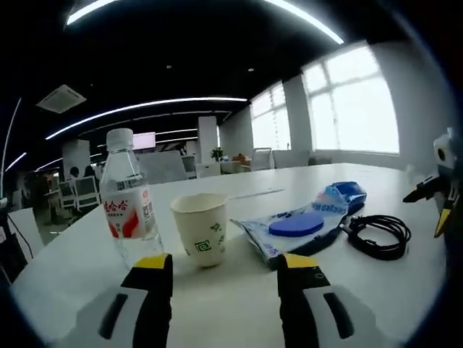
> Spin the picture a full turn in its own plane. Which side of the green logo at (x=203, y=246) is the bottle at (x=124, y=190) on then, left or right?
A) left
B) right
A) left
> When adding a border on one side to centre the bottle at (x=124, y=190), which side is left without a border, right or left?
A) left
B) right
B) right
